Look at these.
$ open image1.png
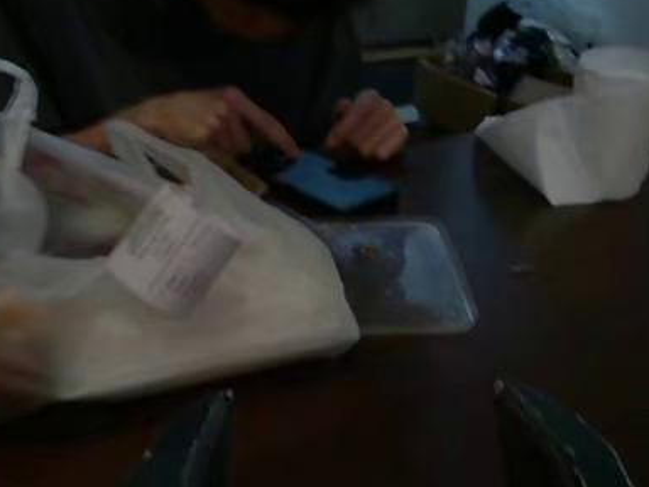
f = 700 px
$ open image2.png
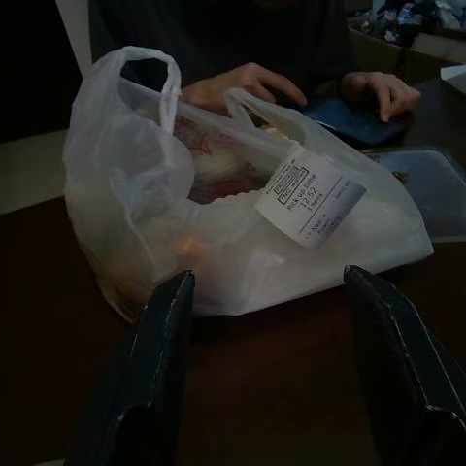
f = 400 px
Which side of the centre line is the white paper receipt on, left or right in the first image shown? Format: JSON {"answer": "left"}
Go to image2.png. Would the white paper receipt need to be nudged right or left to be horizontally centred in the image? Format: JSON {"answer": "left"}
